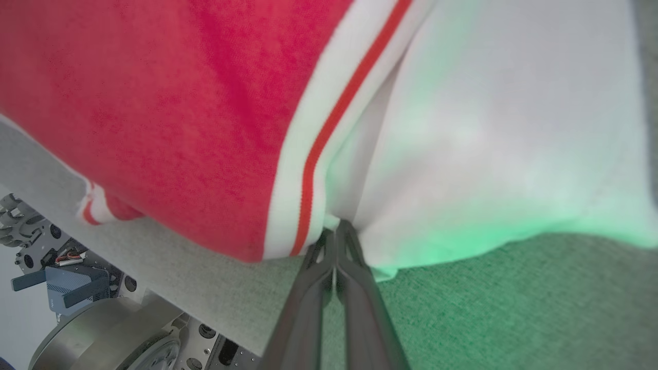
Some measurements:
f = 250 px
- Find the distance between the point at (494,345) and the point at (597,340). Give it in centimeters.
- 3.9cm
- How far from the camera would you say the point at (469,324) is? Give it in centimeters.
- 10.5cm
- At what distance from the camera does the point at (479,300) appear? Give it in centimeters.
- 10.1cm
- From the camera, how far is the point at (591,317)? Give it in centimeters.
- 9.2cm
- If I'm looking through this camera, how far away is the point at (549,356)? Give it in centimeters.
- 10.0cm
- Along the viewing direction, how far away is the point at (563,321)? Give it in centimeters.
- 9.5cm
